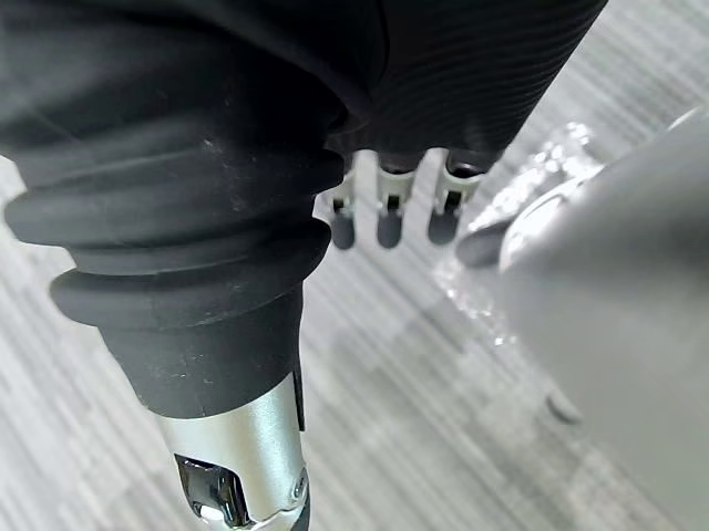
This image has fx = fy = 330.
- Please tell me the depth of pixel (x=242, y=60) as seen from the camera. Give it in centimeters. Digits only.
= 4.4
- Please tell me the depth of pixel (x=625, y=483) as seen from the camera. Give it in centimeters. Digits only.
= 55.3
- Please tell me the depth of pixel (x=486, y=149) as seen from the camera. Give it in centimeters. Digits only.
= 9.0
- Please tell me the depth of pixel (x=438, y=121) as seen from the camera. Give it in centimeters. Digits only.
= 7.4
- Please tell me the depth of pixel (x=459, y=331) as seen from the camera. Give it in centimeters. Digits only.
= 59.9
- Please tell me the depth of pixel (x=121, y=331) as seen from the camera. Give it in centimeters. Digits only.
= 6.0
